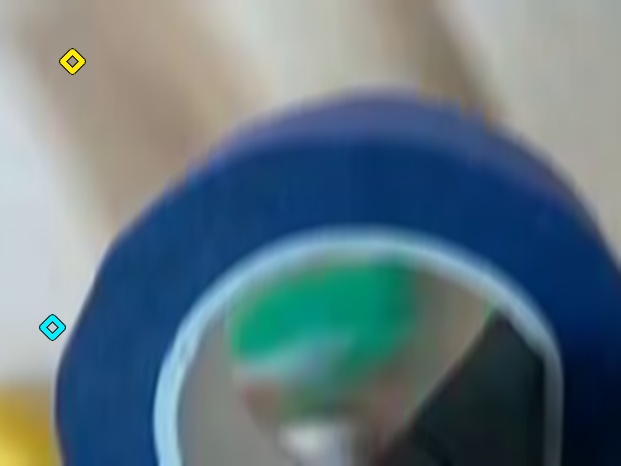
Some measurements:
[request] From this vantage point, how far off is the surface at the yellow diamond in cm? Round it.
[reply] ~20 cm
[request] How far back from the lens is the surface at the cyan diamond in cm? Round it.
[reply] ~22 cm
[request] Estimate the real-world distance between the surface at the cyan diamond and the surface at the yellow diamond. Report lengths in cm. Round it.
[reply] ~6 cm
